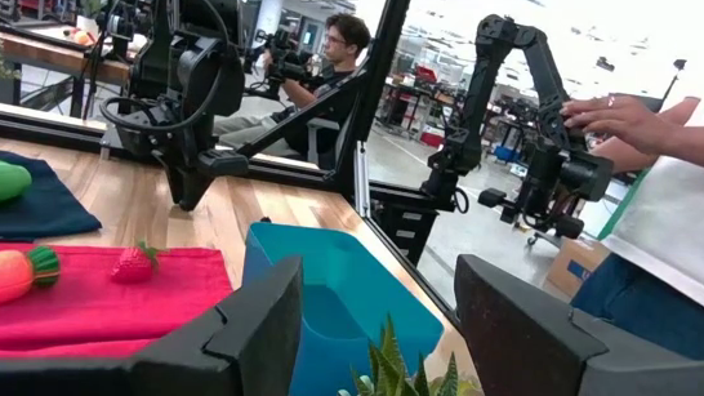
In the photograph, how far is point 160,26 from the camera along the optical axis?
2.028ft

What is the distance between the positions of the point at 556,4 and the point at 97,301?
445.5 centimetres

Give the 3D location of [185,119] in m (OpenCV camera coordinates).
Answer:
(-0.177, -0.083, 0.442)

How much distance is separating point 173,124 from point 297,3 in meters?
3.760

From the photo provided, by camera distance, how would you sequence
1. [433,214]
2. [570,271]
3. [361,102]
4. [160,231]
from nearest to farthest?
[160,231]
[361,102]
[433,214]
[570,271]

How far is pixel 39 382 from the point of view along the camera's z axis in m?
0.034

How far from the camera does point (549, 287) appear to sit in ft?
10.576

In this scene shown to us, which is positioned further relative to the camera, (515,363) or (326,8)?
(326,8)

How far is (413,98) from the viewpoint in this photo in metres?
4.426

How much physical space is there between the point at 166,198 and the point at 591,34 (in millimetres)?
4262

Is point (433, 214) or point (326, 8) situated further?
point (326, 8)

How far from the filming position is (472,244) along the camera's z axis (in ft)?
11.628

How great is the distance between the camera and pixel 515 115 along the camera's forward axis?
14.249ft

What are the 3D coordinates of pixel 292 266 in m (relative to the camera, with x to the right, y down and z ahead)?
(-0.014, 0.016, 0.096)

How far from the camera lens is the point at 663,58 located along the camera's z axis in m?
3.532

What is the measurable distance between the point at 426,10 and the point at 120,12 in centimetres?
334.7

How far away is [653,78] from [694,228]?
378.8cm

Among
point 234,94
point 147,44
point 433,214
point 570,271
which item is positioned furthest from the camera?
point 570,271

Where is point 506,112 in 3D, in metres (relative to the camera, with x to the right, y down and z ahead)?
(1.627, -0.899, 4.433)

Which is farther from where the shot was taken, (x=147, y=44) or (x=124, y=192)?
(x=147, y=44)

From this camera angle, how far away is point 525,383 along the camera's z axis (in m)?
0.074

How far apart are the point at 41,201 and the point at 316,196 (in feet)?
1.414

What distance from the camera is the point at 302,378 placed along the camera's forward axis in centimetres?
30.2
